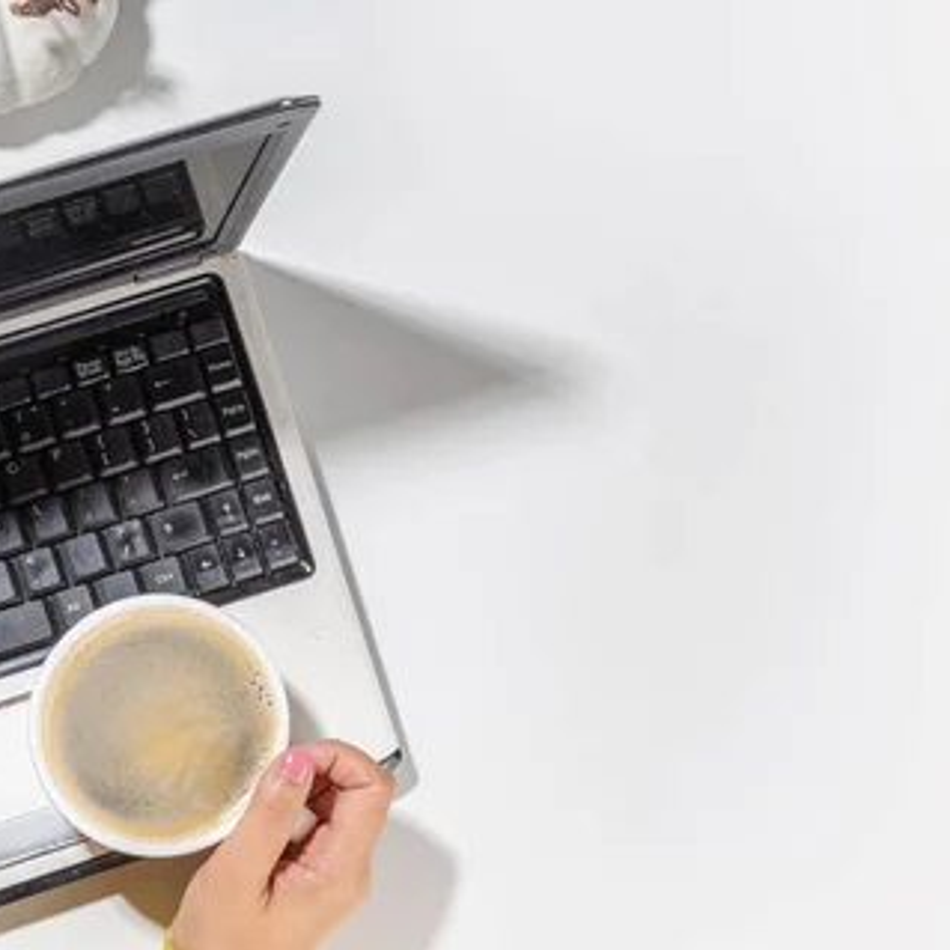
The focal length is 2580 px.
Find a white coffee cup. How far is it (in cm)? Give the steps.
Location: (43, 710)
Edge pixels: (114, 850), (177, 597)
Apparent size = √((177 − 114)² + (850 − 597)²) = 261 px
Physical size ≈ 9.9 cm
Depth = focal length × physical size / apparent size = 2580 × 9.9 / 261 = 97.9 cm
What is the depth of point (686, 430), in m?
1.077
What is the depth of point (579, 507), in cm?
107.5
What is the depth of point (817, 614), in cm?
108.5
